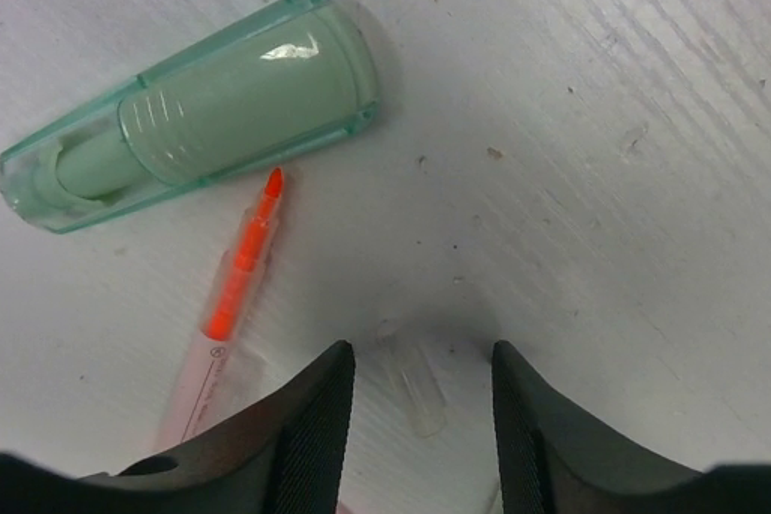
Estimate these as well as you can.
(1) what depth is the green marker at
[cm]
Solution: 11.1 centimetres
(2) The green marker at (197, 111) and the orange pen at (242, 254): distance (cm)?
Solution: 3.5 centimetres
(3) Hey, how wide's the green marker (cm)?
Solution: 2.5 centimetres
